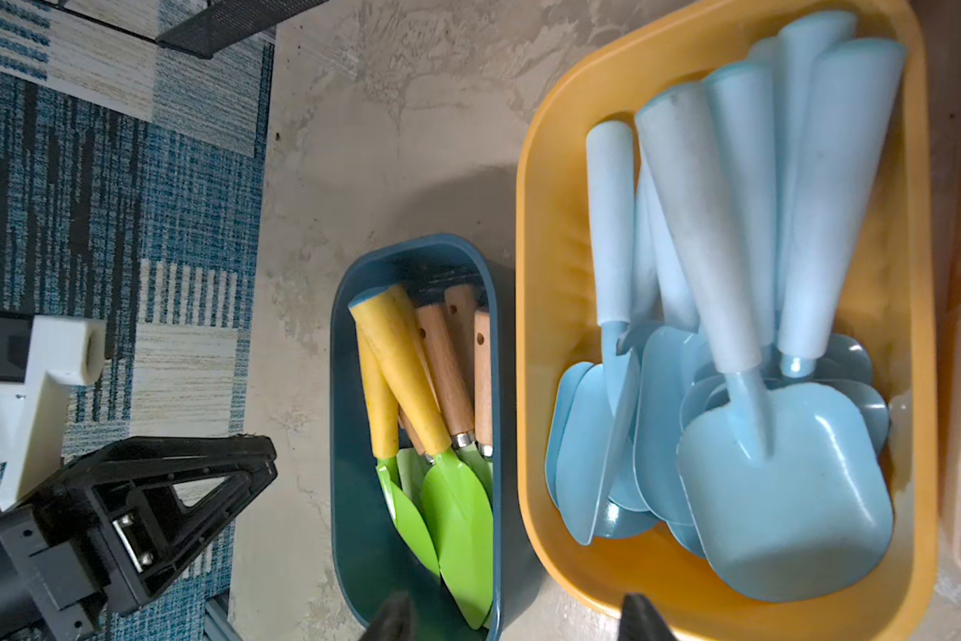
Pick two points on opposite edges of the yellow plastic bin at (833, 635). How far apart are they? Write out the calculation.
Real size ≈ 16.4 cm
Edges: (518, 323), (932, 317)
Size in pixels = √((932 - 518)² + (323 - 317)²) = 414 px
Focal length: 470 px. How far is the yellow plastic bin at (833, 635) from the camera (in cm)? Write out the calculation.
Distance = focal length · real size / size in pixels = 470 · 16.4 / 414 = 18.6 cm
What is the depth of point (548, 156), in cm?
25.5
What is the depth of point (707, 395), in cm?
21.3
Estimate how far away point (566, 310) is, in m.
0.272
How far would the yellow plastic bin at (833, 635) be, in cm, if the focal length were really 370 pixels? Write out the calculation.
Distance = focal length · real size / size in pixels = 370 · 16.4 / 414 = 14.7 cm
